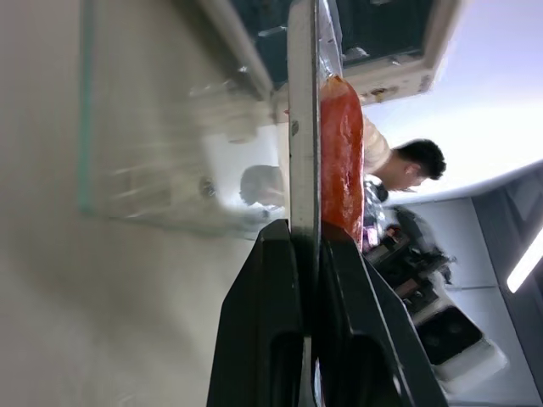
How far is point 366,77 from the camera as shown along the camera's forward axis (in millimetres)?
319

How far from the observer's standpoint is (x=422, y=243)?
10.36 inches

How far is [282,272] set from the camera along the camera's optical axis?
6.6cm

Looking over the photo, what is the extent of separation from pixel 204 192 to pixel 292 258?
0.143m

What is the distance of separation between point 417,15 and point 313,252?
313 millimetres

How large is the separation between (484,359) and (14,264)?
25.7cm

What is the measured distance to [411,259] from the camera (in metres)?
0.262

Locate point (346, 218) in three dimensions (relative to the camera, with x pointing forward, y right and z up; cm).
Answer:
(11.0, 2.5, -0.4)

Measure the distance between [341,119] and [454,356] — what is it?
0.200 m

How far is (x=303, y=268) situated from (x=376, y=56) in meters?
0.297

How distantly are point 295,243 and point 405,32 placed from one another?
0.998 ft

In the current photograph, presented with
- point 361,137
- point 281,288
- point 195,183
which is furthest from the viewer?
point 195,183

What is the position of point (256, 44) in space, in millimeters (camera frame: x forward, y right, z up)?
(275, -12, 133)

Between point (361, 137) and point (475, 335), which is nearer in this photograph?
point (361, 137)

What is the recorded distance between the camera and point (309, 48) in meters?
0.073

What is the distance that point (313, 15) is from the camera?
73 millimetres

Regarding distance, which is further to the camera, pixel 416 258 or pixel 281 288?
pixel 416 258

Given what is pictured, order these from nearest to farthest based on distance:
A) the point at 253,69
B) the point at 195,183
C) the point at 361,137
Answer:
1. the point at 361,137
2. the point at 195,183
3. the point at 253,69

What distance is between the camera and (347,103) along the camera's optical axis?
111 mm

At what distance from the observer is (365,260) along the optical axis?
74mm

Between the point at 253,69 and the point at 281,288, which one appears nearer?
the point at 281,288

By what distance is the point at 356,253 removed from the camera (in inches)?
2.81

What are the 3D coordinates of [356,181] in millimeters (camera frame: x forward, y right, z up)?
(113, 29, 8)
